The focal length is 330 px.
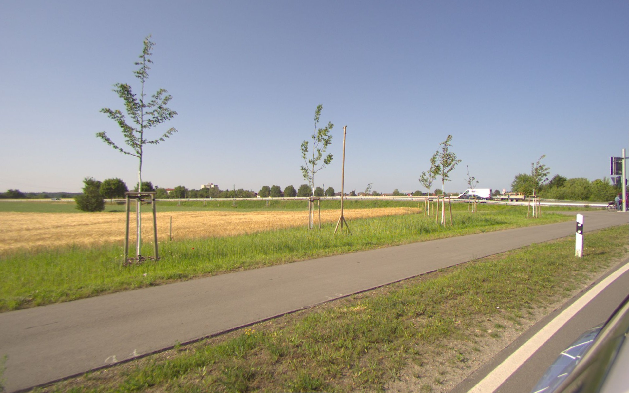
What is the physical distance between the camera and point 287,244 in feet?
35.0

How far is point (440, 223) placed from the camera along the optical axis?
16.4 metres

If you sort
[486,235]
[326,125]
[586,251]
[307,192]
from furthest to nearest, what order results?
[307,192], [326,125], [486,235], [586,251]

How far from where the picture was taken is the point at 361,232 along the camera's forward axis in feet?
46.5

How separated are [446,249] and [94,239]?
13.2 m

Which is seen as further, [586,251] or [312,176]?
[312,176]

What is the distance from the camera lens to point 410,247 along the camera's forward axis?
34.5ft

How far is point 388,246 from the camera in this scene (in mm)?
10914

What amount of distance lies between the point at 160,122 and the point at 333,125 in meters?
9.76

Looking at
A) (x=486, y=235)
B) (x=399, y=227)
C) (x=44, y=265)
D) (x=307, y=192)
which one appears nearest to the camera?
(x=44, y=265)

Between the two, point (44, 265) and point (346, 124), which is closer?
point (44, 265)

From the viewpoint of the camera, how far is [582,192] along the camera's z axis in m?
69.5

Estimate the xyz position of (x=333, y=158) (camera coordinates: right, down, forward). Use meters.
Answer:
(1.28, -1.77, 17.63)

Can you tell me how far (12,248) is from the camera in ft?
33.6

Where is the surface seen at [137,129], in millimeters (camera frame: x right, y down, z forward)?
(-4565, -1610, 8600)

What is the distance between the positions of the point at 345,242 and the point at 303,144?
25.2 feet

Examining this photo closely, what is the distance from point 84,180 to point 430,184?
2417 inches

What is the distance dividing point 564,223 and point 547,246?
13015 mm

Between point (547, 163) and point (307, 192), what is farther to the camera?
point (307, 192)

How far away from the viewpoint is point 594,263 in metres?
7.04

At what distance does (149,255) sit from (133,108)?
4.16 meters

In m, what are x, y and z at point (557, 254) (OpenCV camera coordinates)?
(5.96, 1.43, 7.85)

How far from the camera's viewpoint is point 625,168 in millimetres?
32605
